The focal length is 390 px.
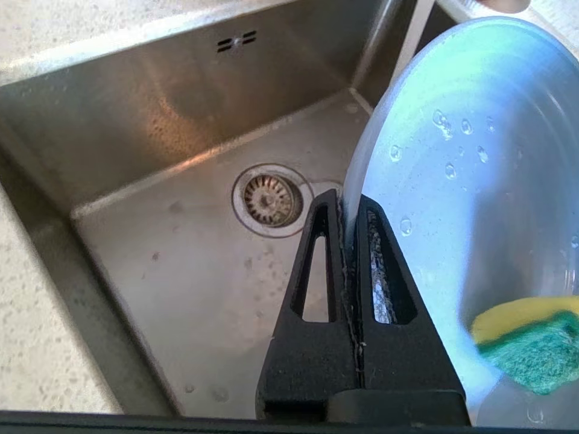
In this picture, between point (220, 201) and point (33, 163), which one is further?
point (220, 201)

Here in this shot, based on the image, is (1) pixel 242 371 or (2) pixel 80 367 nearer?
(2) pixel 80 367

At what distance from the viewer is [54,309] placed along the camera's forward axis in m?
0.24

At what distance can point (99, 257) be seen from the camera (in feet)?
1.57

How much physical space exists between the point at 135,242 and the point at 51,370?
0.27 metres

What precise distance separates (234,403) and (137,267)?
0.646ft

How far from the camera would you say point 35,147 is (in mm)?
380

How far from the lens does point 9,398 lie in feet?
0.73

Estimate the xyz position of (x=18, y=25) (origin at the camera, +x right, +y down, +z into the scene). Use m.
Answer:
(-0.225, -0.159, 0.333)

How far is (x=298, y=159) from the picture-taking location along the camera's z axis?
58.4cm

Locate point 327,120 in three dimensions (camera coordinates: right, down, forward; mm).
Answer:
(60, -152, 620)

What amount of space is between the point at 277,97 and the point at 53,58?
288mm

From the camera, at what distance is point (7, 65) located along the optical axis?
315 millimetres

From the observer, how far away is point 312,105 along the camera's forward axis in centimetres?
62.2

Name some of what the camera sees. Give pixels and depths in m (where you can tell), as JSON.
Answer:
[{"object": "plate", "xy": [494, 199]}, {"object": "drain strainer", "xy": [272, 200], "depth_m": 0.551}]

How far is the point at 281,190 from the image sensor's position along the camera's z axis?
56.0cm

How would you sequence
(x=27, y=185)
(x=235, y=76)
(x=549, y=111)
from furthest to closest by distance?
(x=235, y=76) > (x=27, y=185) > (x=549, y=111)

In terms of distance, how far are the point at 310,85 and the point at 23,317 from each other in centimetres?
46.1
